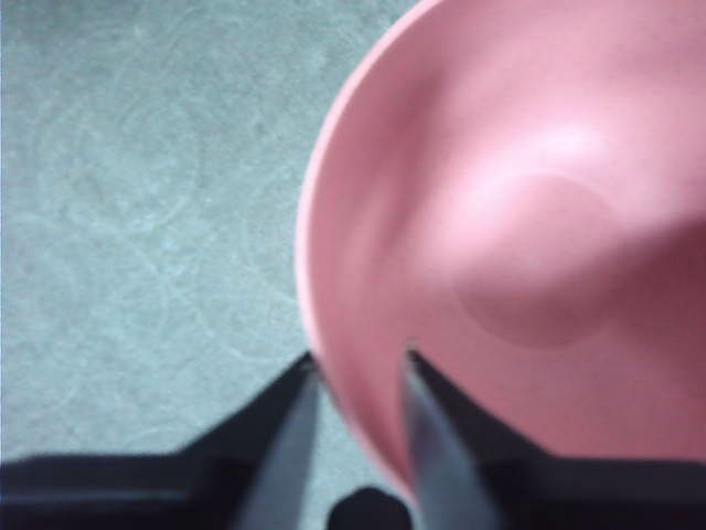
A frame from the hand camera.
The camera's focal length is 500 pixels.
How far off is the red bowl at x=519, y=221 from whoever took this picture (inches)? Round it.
7 inches.
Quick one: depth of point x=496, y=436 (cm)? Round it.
9 centimeters.
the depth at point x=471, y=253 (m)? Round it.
0.19 meters.
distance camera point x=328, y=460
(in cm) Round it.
21 centimeters.
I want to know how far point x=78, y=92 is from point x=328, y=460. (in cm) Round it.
19 centimeters.
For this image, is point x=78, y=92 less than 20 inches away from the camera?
Yes.
